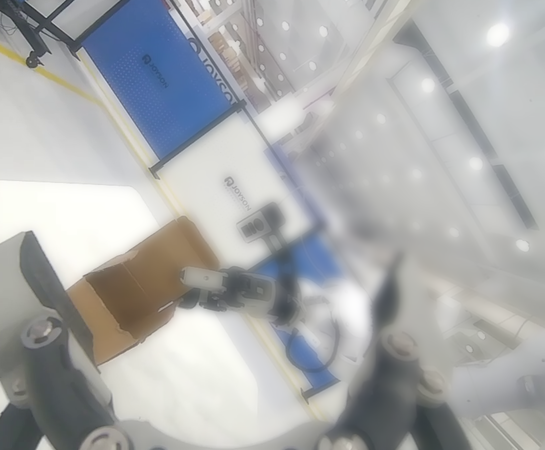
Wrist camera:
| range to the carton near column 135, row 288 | 32 cm |
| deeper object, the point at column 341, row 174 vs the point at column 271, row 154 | the point at column 341, row 174 |
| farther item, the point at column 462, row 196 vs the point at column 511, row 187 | the point at column 462, row 196 |
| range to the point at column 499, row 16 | 352 cm |
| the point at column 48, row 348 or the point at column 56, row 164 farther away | the point at column 56, row 164 |
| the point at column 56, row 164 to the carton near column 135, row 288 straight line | 170 cm |
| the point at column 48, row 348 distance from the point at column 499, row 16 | 475 cm |
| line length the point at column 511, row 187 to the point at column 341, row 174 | 278 cm |
